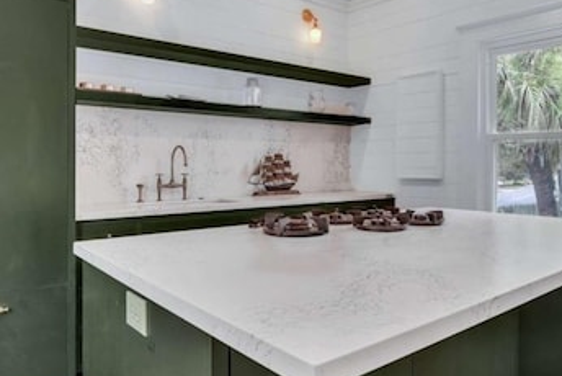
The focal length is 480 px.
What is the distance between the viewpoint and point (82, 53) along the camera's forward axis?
10.2 feet

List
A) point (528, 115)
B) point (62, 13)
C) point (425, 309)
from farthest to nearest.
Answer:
1. point (528, 115)
2. point (62, 13)
3. point (425, 309)

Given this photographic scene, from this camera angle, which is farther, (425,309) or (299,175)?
(299,175)

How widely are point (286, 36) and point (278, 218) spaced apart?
2754mm

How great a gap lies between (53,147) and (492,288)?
2.17m

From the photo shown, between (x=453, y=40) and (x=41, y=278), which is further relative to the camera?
(x=453, y=40)

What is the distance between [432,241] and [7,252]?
1956mm

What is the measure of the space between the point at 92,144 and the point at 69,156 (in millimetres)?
691

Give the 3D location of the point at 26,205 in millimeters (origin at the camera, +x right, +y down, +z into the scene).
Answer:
(-1209, 77, 2373)

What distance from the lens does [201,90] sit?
362cm

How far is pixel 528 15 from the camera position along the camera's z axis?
3156mm

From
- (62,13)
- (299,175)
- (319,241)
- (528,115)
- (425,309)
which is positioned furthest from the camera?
(299,175)

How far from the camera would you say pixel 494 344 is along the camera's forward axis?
1561mm

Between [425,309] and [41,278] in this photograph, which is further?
[41,278]

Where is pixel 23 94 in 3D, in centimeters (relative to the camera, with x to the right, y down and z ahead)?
(-122, -45, 234)

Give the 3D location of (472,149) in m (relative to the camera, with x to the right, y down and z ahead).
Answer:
(1.47, -0.30, 3.53)

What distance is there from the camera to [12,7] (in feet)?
7.52

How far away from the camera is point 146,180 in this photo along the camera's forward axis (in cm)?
335

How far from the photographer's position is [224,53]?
3.49m

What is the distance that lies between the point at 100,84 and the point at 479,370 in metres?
2.74

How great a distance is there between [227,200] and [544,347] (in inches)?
94.6

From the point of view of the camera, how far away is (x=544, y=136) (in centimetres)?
317

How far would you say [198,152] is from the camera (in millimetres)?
3612
